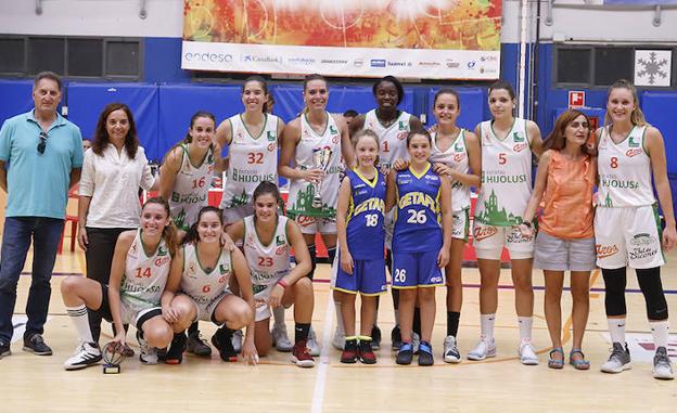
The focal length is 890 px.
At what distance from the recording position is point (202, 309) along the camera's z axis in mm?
5203

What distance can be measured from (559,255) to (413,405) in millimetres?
1408

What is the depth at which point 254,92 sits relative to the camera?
5449mm

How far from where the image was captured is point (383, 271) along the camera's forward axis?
5309 mm

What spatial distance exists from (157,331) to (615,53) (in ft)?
35.3

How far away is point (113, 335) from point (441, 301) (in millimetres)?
2979

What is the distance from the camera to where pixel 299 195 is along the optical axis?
561 cm

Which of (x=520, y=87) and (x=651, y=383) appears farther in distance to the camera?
(x=520, y=87)

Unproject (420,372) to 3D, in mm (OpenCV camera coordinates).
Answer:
(468, 949, 5086)

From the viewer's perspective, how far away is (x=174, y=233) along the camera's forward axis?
5.08 meters

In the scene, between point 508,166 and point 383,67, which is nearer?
point 508,166

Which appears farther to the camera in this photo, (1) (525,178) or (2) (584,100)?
(2) (584,100)

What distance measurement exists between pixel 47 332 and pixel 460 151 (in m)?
3.03

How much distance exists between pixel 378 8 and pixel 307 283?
29.5 ft

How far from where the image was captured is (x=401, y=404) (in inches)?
173

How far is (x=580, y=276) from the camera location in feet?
17.0

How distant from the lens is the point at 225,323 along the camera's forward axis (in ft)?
17.1

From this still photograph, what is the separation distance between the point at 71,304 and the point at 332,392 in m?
1.55

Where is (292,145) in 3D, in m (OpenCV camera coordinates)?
(-0.29, -0.38, 5.61)

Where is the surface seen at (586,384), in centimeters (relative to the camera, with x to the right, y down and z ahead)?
(135, 97, 485)

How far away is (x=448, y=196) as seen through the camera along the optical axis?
17.4 feet
